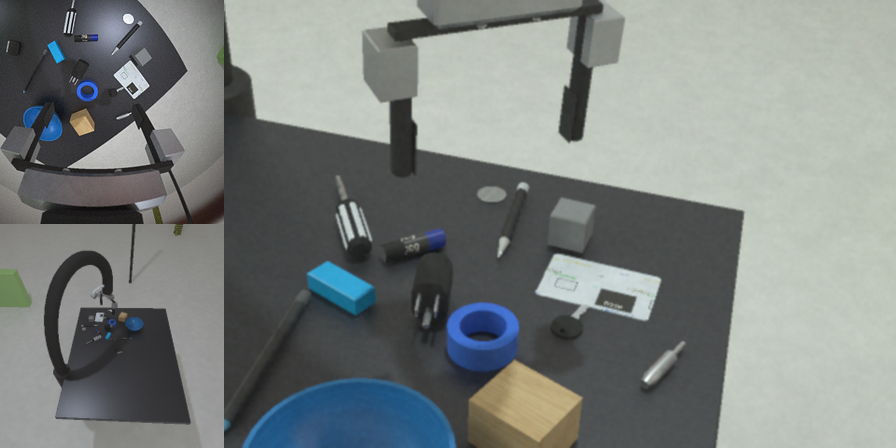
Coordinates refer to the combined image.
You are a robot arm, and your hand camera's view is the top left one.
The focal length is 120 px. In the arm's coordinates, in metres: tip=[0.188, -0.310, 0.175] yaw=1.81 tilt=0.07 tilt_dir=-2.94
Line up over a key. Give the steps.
Key: pixel (114, 92)
Where the gripper would land: (93, 79)
Gap right in the picture ≈ 0.052 m
Gap up in the picture ≈ -0.031 m
Picture right, in the arm's axes = (cos(yaw), sin(yaw)) = (cos(1.81), sin(1.81)) = (-0.237, 0.972)
Picture up, in the arm's axes = (-sin(yaw), cos(yaw)) = (-0.972, -0.237)
Move = gap right * picture right + gap up * picture up = 0.052 * (-0.237, 0.972) + (-0.031) * (-0.972, -0.237) = (0.018, 0.058) m
New position = tip + move = (0.188, -0.310) + (0.018, 0.058) = (0.206, -0.252) m
Distance to move = sqrt(0.018^2 + 0.058^2) = 0.061 m
Lined up before moving (within 0.02 m)? 0.061 >= 0.02, so no
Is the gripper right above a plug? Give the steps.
Plug: pixel (79, 70)
Where the gripper would land: (93, 79)
Gap right in the picture ≈ -0.028 m
Gap up in the picture ≈ 0.029 m
Picture right, in the arm's axes = (cos(yaw), sin(yaw)) = (cos(1.81), sin(1.81)) = (-0.237, 0.972)
Picture up, in the arm's axes = (-sin(yaw), cos(yaw)) = (-0.972, -0.237)
Move = gap right * picture right + gap up * picture up = -0.028 * (-0.237, 0.972) + 0.029 * (-0.972, -0.237) = (-0.022, -0.034) m
New position = tip + move = (0.188, -0.310) + (-0.022, -0.034) = (0.166, -0.344) m
Distance to move = sqrt((-0.022)^2 + (-0.034)^2) = 0.040 m
Lined up (within 0.02 m)? 0.040 >= 0.02, so no
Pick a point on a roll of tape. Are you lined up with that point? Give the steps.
Roll of tape: pixel (85, 96)
Where the gripper would land: (93, 79)
Gap right in the picture ≈ -0.017 m
Gap up in the picture ≈ -0.040 m
Picture right, in the arm's axes = (cos(yaw), sin(yaw)) = (cos(1.81), sin(1.81)) = (-0.237, 0.972)
Picture up, in the arm's axes = (-sin(yaw), cos(yaw)) = (-0.972, -0.237)
Move = gap right * picture right + gap up * picture up = -0.017 * (-0.237, 0.972) + (-0.040) * (-0.972, -0.237) = (0.043, -0.007) m
New position = tip + move = (0.188, -0.310) + (0.043, -0.007) = (0.231, -0.317) m
Distance to move = sqrt(0.043^2 + (-0.007)^2) = 0.044 m
Lined up (within 0.02 m)? 0.044 >= 0.02, so no
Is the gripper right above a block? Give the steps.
Block: pixel (82, 122)
Where the gripper would land: (93, 79)
Gap right in the picture ≈ -0.026 m
Gap up in the picture ≈ -0.098 m
Picture right, in the arm's axes = (cos(yaw), sin(yaw)) = (cos(1.81), sin(1.81)) = (-0.237, 0.972)
Picture up, in the arm's axes = (-sin(yaw), cos(yaw)) = (-0.972, -0.237)
Move = gap right * picture right + gap up * picture up = -0.026 * (-0.237, 0.972) + (-0.098) * (-0.972, -0.237) = (0.101, -0.002) m
New position = tip + move = (0.188, -0.310) + (0.101, -0.002) = (0.289, -0.312) m
Distance to move = sqrt(0.101^2 + (-0.002)^2) = 0.101 m
Lined up (within 0.02 m)? 0.101 >= 0.02, so no
